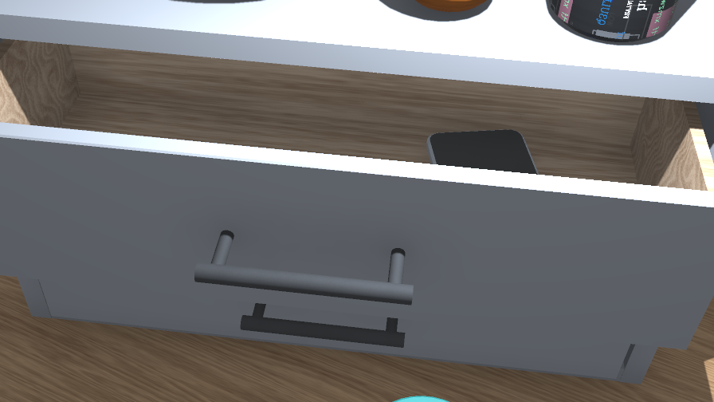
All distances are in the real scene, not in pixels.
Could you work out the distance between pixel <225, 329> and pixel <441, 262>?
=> approx. 25.3 cm
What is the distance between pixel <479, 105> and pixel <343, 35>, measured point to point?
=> approx. 17.3 cm
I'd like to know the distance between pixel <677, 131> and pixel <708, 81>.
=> approx. 5.8 cm
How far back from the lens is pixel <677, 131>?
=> approx. 52.5 cm
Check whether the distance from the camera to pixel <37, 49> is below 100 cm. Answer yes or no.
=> yes
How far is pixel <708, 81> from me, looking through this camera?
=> approx. 47.1 cm
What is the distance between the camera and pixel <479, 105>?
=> approx. 62.8 cm
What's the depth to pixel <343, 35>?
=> approx. 48.9 cm
